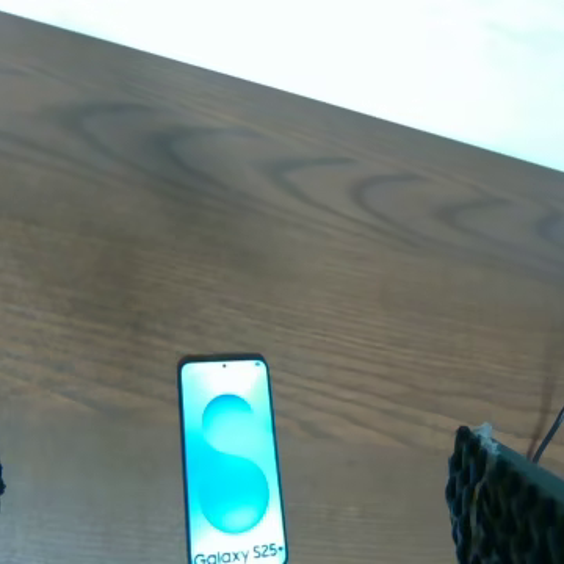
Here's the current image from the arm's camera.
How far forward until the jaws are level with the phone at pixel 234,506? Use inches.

Ignoring sideways offset, the phone at pixel 234,506 is ahead of the fingertips along the gripper's pointing direction by 7.8 in.

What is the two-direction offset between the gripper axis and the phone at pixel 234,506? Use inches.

In the tool frame, pointing the fingers straight at the phone at pixel 234,506 calls for a shift of 0.1 in right and 9.7 in down.

